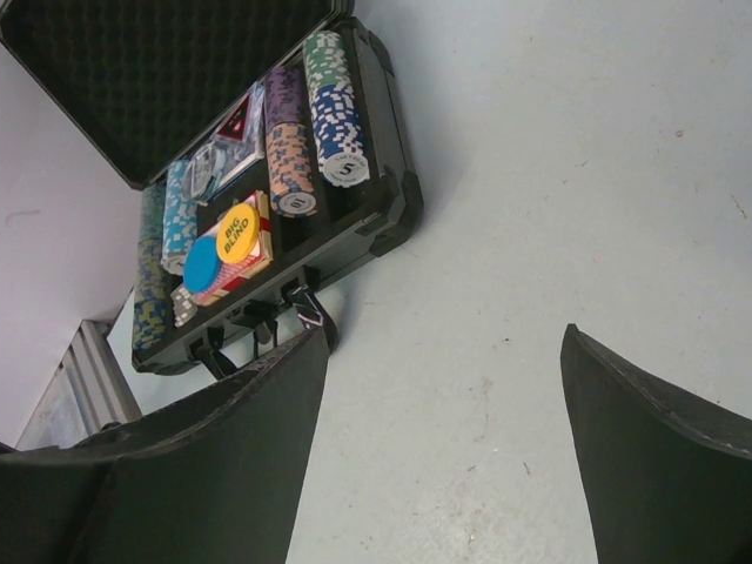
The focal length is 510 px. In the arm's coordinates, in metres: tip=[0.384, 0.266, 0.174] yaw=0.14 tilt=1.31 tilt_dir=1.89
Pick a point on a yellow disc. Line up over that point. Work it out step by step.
Yellow disc: at (240, 223)
Spot straight below the gripper: (615, 400)
Gap right in the image ~ -0.260 m
Gap up in the image ~ 0.152 m
Image right, in the arm's axes = (cos(yaw), sin(yaw)) = (cos(0.14), sin(0.14)) = (0.990, 0.140)
Image up, in the arm's axes = (-sin(yaw), cos(yaw)) = (-0.140, 0.990)
Move = gap right * image right + gap up * image up = -0.260 * (0.990, 0.140) + 0.152 * (-0.140, 0.990) = (-0.279, 0.114) m
Goal = tip + move = (0.384, 0.266) + (-0.279, 0.114) = (0.105, 0.380) m
Length of the move = sqrt((-0.279)**2 + 0.114**2) = 0.301 m
Already lined up (within 0.02 m)? 0.301 >= 0.02, so no
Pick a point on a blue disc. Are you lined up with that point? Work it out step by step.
Blue disc: at (202, 267)
Spot straight below the gripper: (615, 400)
Gap right in the image ~ -0.312 m
Gap up in the image ~ 0.128 m
Image right, in the arm's axes = (cos(yaw), sin(yaw)) = (cos(0.14), sin(0.14)) = (0.990, 0.140)
Image up, in the arm's axes = (-sin(yaw), cos(yaw)) = (-0.140, 0.990)
Move = gap right * image right + gap up * image up = -0.312 * (0.990, 0.140) + 0.128 * (-0.140, 0.990) = (-0.327, 0.083) m
Goal = tip + move = (0.384, 0.266) + (-0.327, 0.083) = (0.057, 0.349) m
Length of the move = sqrt((-0.327)**2 + 0.083**2) = 0.337 m
Lined up (within 0.02 m)? 0.337 >= 0.02, so no
